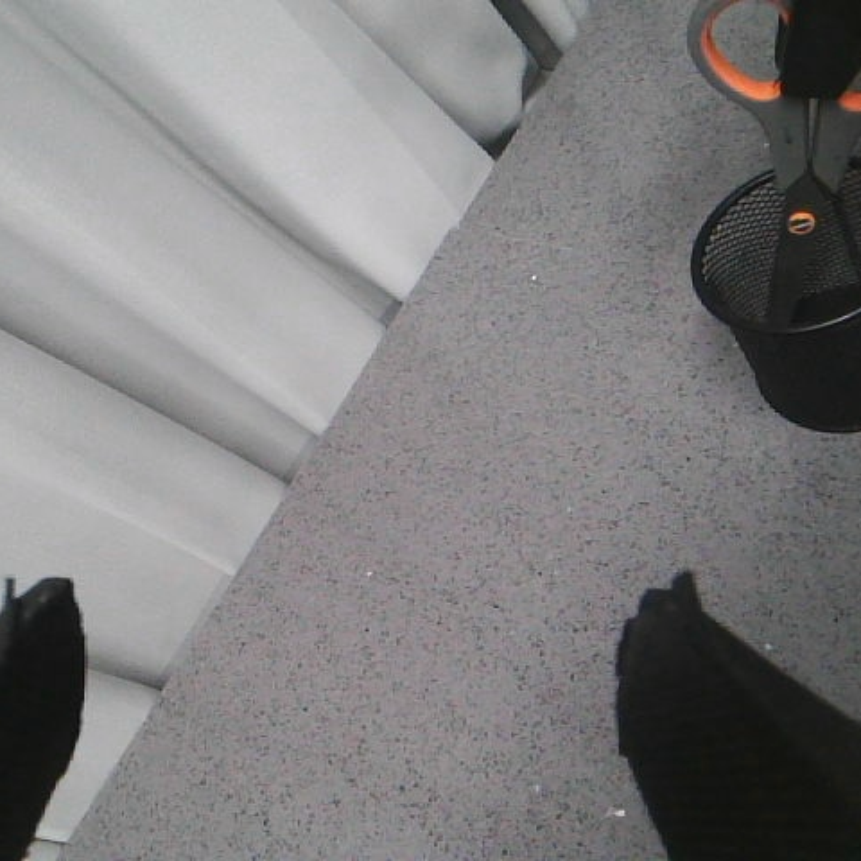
left/right + up/down from the gripper axis to the scissors
a: right by 0.174 m / up by 0.046 m
b: right by 0.174 m / down by 0.046 m
c: left by 0.174 m / up by 0.046 m
d: left by 0.174 m / down by 0.046 m
a
How far is it, along the gripper's heading, from the fingertips to the scissors?
a: 0.247 m
b: 0.033 m
c: 0.064 m
d: 0.126 m
a
